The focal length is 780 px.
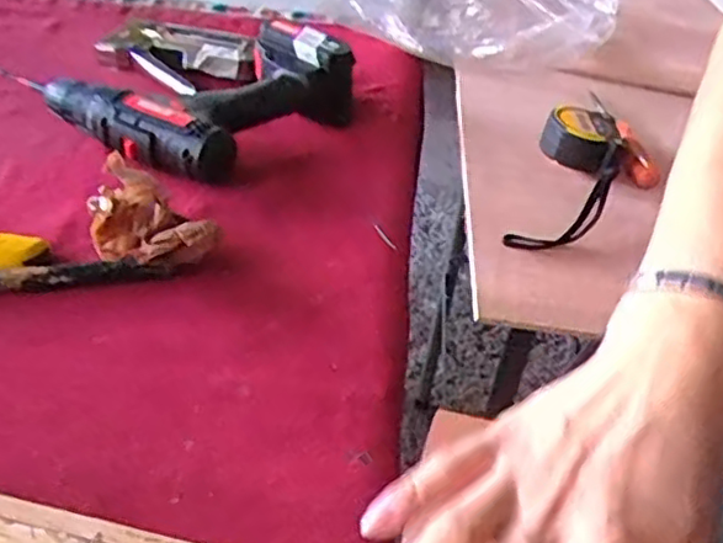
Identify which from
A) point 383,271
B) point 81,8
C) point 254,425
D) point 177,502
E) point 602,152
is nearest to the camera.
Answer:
point 177,502

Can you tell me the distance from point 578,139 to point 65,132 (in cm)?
43.6

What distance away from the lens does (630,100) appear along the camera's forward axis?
81.6cm

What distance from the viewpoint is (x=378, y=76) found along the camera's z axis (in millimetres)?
821

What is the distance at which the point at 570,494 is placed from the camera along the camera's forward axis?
282mm

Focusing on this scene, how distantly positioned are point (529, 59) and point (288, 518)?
0.58 m

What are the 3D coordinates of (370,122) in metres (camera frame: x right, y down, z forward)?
(0.008, -0.142, 0.750)

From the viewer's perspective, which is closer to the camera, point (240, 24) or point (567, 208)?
point (567, 208)

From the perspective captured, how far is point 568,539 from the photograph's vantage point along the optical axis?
27.5 centimetres

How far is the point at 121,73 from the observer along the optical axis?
772 millimetres

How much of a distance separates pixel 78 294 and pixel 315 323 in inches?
6.09

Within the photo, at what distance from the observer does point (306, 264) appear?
0.57m

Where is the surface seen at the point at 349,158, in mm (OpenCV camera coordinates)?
(-11, -101, 702)

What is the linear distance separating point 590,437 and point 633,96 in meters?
0.61

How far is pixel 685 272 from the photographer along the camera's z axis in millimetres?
323

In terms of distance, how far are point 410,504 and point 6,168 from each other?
50.3cm

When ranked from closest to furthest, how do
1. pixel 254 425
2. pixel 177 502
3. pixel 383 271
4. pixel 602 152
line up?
pixel 177 502 → pixel 254 425 → pixel 383 271 → pixel 602 152

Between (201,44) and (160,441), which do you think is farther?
(201,44)

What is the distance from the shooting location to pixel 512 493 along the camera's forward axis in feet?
0.94

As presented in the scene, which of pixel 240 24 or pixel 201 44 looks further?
pixel 240 24

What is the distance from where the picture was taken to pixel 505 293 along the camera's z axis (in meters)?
0.54

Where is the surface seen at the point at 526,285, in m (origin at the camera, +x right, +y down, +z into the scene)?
(0.116, 0.009, 0.547)

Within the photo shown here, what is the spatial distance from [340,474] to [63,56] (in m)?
0.60
